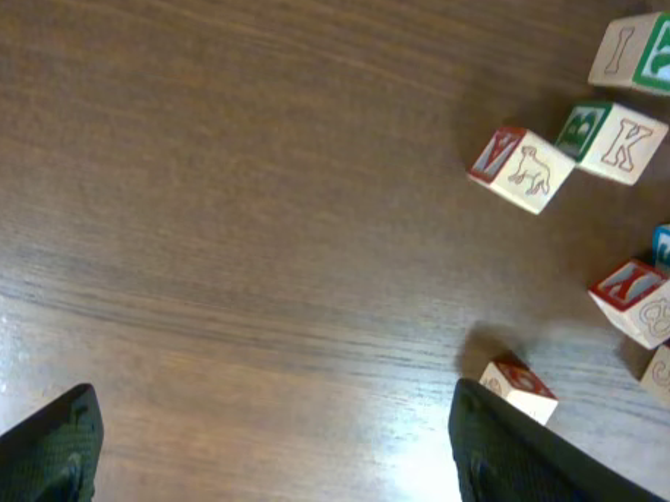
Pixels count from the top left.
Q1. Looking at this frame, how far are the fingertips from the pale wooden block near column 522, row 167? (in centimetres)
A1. About 18.3 centimetres.

